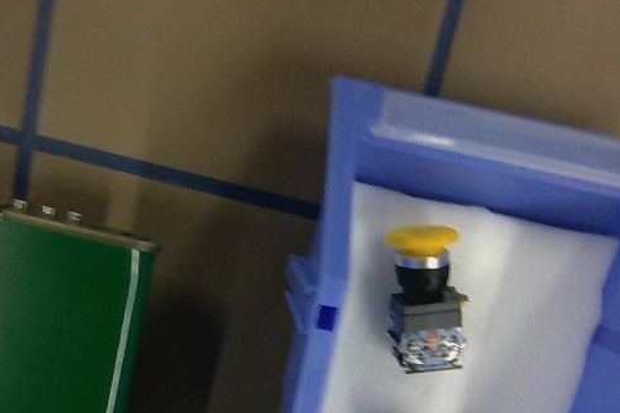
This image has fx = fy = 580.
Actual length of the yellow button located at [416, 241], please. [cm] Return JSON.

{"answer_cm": 3.8}

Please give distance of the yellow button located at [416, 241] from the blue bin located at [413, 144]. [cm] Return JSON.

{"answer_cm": 5.5}

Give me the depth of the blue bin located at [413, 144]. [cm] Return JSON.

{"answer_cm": 30.8}

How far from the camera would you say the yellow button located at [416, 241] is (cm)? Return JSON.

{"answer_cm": 32.9}

